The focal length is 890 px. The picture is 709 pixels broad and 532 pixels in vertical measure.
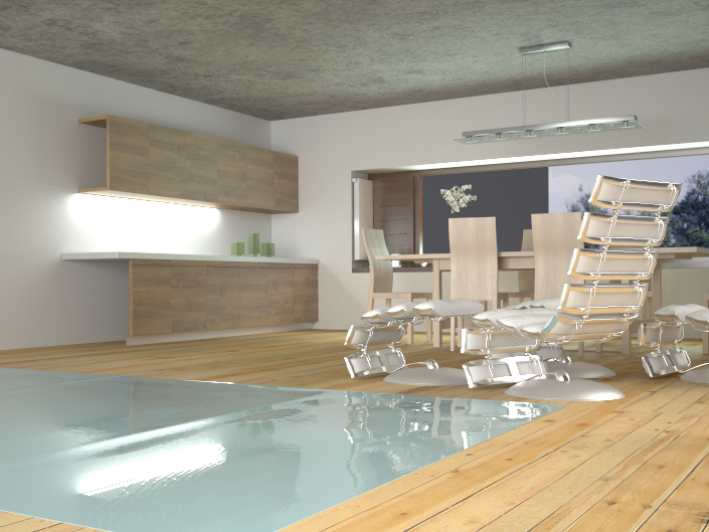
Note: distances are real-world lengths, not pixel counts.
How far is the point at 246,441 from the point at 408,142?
23.3ft

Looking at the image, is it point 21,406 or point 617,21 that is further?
point 617,21

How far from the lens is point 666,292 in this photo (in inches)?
332

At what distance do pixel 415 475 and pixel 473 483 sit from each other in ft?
0.56

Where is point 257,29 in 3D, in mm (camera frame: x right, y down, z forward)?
(-733, -1787, 6756)

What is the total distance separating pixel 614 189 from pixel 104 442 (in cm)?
229

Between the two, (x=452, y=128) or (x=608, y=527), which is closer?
(x=608, y=527)

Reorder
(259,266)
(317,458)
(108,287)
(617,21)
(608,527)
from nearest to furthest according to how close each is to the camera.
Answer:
(608,527) → (317,458) → (617,21) → (108,287) → (259,266)

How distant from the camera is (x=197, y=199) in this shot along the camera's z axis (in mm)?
8715

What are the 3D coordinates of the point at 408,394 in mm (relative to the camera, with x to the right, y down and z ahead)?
(254, 606, 4199)

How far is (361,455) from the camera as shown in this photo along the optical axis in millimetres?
2722

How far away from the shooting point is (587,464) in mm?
2605

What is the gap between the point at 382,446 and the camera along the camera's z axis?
9.43 feet

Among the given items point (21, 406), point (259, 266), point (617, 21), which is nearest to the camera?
point (21, 406)

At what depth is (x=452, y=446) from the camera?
9.44ft

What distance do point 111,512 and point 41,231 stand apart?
19.3 feet

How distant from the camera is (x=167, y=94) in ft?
29.3

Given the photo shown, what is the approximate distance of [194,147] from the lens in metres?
8.69

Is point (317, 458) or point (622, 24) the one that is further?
point (622, 24)

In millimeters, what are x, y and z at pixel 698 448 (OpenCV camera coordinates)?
(1081, 574, 2864)

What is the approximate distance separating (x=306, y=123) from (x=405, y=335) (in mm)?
2929

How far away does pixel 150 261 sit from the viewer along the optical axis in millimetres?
7718

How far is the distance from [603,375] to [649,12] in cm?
298
